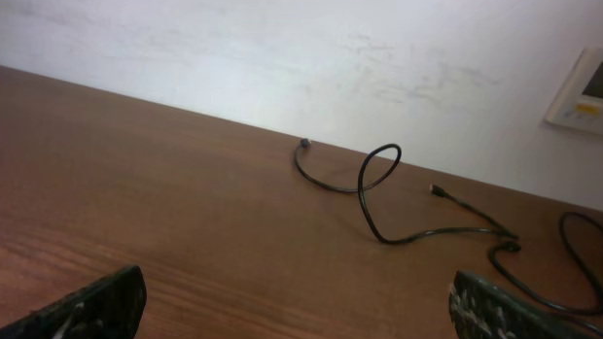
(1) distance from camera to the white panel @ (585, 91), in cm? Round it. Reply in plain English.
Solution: Depth: 51 centimeters.
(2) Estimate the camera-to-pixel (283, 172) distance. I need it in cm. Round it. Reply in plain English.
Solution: That's 50 centimeters.
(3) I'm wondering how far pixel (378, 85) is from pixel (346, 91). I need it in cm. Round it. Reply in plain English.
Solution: I'd say 6 centimeters.
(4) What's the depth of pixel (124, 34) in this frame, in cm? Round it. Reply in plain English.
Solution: 60 centimeters, roughly.
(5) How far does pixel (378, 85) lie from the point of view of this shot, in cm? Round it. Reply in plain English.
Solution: Its depth is about 57 centimeters.
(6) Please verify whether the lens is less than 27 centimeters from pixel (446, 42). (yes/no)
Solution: no
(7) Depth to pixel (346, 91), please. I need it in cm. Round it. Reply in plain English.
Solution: I'd estimate 58 centimeters.
